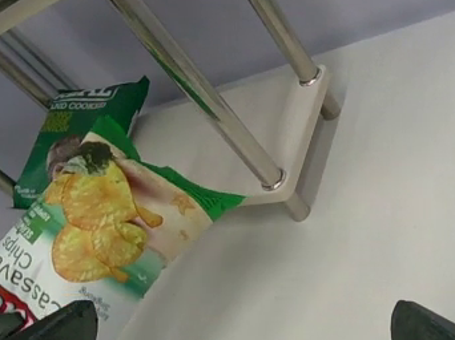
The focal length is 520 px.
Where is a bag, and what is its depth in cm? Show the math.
Location: (69, 106)
Endpoints: (26, 163), (145, 77)
Span in pixels = sqrt((145 - 26)^2 + (163 - 77)^2) = 147 px
Real span: about 22.6 cm
Depth = focal length * real span / span in pixels = 520 * 22.6 / 147 = 79.9 cm
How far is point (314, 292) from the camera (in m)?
0.54
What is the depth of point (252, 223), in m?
0.65
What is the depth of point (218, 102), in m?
0.48
